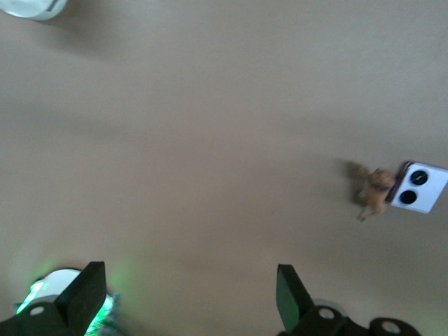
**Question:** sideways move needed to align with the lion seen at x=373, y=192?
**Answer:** Around 28.4 centimeters right.

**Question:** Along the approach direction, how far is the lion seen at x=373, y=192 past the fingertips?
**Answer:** 32.4 centimeters or so.

